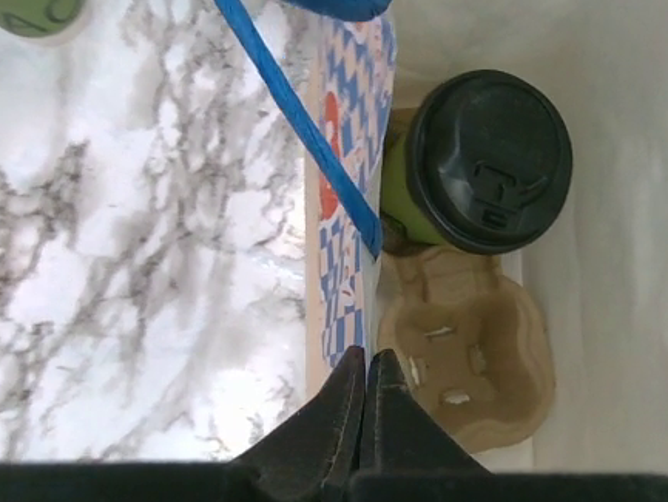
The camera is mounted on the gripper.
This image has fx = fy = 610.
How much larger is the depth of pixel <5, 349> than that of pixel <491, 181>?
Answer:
119 millimeters
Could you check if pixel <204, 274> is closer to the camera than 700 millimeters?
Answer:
yes
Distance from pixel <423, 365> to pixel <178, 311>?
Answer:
165 millimeters
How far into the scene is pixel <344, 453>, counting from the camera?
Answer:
84 millimeters
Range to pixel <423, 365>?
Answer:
368 millimeters
